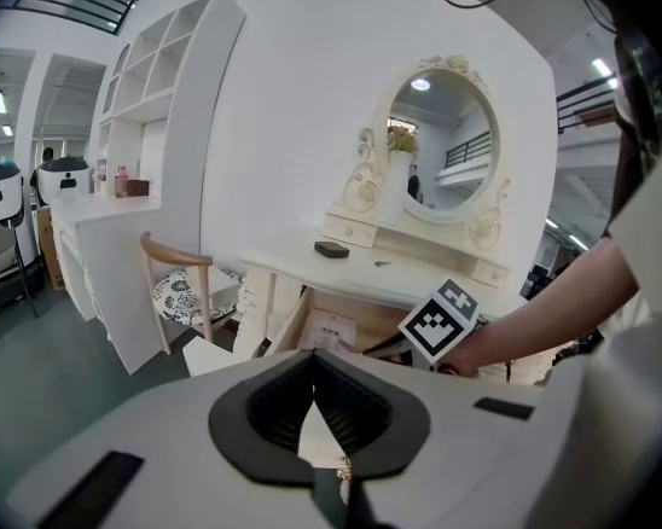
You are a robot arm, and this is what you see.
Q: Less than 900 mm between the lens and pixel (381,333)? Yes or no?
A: yes
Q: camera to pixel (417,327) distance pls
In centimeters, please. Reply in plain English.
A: Measured from the camera, pixel (417,327) is 20.5 cm away.
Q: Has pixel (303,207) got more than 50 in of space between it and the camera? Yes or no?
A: no
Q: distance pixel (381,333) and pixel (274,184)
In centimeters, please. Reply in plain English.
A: As the crow flies, pixel (381,333) to pixel (274,184) is 68.3 cm.
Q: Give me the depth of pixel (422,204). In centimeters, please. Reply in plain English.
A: Pixel (422,204) is at a depth of 63.4 cm.
